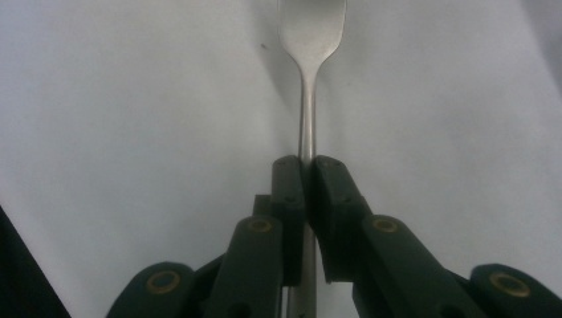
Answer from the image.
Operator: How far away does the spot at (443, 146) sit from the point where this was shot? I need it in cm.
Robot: 13 cm
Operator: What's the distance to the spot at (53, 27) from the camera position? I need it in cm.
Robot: 12 cm
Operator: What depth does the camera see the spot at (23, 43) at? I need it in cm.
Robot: 12 cm
